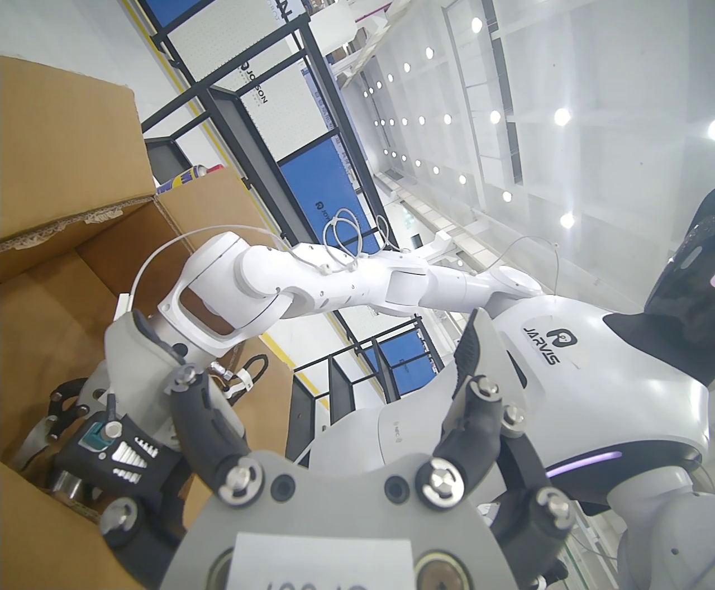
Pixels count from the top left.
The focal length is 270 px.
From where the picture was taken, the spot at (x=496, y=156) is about 517.1 cm away.
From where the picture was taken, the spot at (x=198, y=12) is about 199.8 cm away.
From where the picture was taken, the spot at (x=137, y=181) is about 28.5 cm away.
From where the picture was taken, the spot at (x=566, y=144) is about 402.2 cm away.
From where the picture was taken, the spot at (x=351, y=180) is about 273.8 cm away.
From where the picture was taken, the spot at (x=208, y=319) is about 27.4 cm away.
